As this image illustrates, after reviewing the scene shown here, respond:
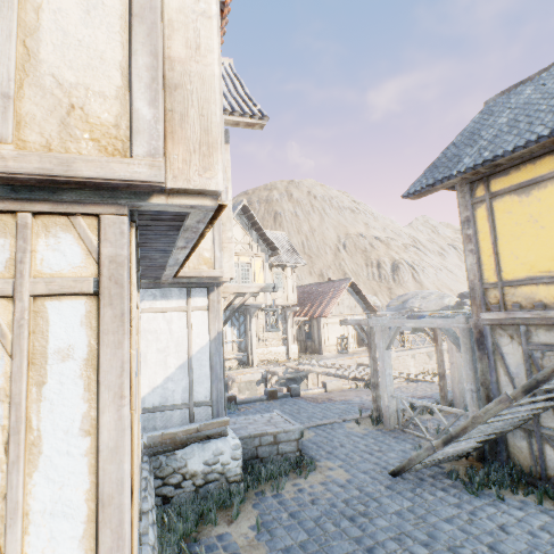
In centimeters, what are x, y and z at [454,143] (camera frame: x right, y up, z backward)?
(445, 338, -936)

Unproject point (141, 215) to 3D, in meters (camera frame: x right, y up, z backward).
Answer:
(-0.95, 0.43, -2.48)

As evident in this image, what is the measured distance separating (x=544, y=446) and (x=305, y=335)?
24.2 m

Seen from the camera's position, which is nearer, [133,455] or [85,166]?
[85,166]

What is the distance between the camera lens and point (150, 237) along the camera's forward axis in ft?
10.3

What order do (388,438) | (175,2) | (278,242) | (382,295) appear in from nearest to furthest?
1. (175,2)
2. (388,438)
3. (278,242)
4. (382,295)

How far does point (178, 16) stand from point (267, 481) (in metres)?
7.61

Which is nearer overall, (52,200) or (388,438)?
(52,200)

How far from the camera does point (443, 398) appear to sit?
12094mm

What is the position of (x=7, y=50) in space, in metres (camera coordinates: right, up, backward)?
(-1.41, 1.18, -1.80)

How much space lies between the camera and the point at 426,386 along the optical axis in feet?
51.5

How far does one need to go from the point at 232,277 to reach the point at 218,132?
4809mm

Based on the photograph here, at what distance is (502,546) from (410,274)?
7617cm

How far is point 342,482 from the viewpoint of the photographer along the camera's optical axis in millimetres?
7162

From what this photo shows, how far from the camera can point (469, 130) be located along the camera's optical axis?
30.9 feet

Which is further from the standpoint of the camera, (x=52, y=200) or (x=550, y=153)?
(x=550, y=153)

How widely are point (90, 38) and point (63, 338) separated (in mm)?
1701

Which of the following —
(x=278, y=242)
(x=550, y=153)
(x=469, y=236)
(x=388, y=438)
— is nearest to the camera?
(x=550, y=153)

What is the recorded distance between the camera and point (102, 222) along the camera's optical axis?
80.6 inches

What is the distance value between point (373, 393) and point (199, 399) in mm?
6038

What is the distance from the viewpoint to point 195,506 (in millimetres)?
6174

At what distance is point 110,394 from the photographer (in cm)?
196

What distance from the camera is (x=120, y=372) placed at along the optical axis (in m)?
1.99
